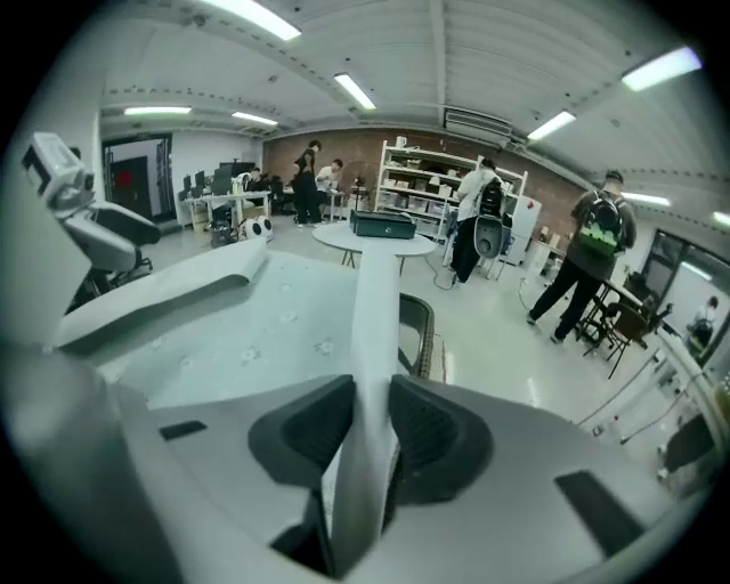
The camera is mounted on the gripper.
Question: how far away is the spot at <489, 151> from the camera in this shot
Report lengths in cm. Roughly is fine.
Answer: 273

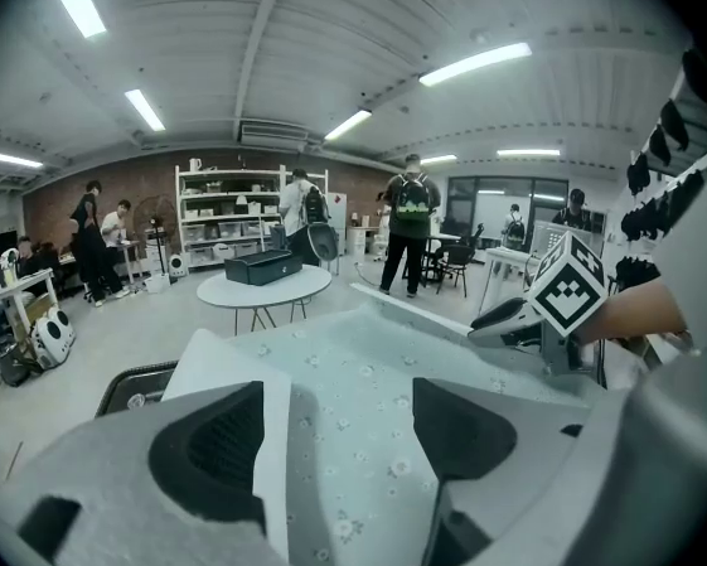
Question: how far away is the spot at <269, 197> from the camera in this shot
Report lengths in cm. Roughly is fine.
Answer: 357

